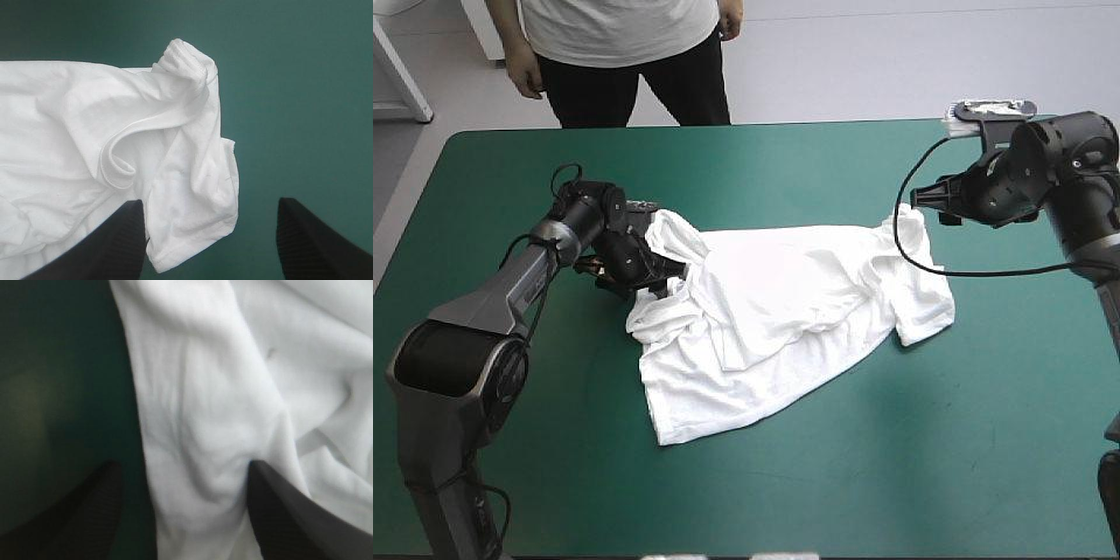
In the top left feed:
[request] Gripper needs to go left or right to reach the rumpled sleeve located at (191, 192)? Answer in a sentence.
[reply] With respect to the fingers, the rumpled sleeve located at (191, 192) is located on the left.
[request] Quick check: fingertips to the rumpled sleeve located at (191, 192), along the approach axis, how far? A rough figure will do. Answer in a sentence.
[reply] Along the tool axis, the rumpled sleeve located at (191, 192) sits beyond the tool tip by 7 in.
